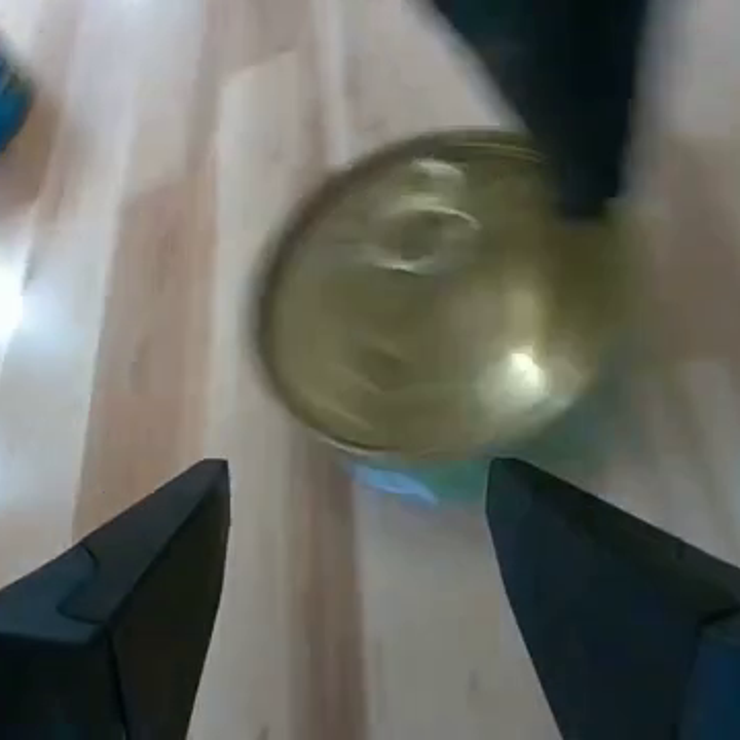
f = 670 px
Operator: Is the robot's tool lined up with the can, allowing 1.6 cm of error? True or false?
Robot: false
Operator: How far does the TCP still need to travel forward to reach the level of the can?
Robot: 6.8 cm
